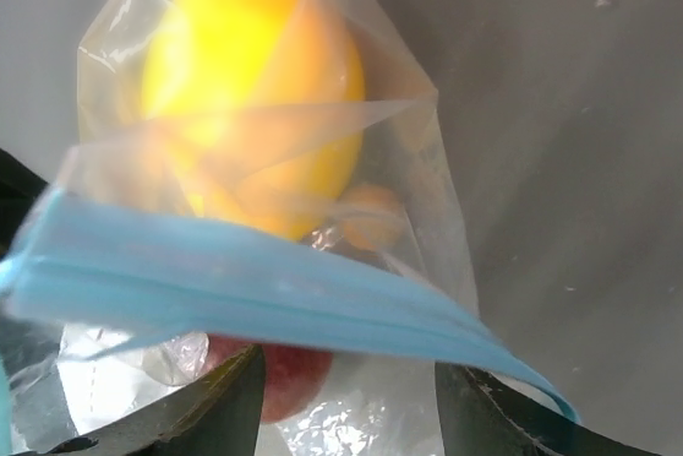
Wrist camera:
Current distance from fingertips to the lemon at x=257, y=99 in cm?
about 8.0 cm
